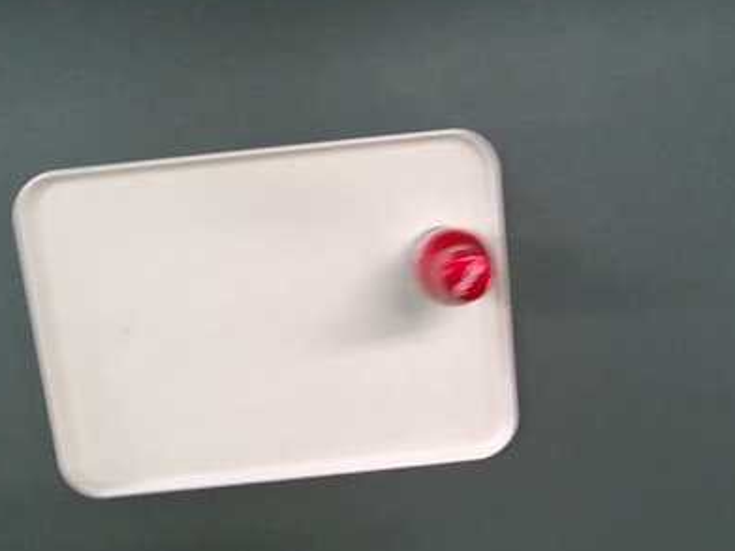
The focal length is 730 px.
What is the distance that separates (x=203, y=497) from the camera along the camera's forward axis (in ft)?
1.975

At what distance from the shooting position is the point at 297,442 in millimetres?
598

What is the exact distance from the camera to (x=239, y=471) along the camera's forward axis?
0.600 meters

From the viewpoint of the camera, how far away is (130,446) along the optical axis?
0.598 metres

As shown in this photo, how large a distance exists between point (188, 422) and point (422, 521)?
0.704 ft

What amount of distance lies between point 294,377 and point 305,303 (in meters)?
0.062

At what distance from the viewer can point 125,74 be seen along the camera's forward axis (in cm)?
58.0

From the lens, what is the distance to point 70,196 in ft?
1.919

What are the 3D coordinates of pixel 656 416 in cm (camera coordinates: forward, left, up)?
(59.9, -24.5, -12.0)

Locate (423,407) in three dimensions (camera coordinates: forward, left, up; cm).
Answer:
(59.7, -4.7, -11.0)

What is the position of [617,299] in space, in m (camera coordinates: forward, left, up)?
(0.592, -0.206, -0.021)

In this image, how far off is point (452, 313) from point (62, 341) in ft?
1.047

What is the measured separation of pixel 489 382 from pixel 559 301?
0.287 feet

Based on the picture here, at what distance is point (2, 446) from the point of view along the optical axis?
59.9 cm

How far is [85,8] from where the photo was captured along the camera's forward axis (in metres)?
0.577

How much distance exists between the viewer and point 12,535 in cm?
60.4

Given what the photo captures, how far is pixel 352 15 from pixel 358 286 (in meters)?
0.209

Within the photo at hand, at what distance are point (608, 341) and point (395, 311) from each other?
7.02 inches
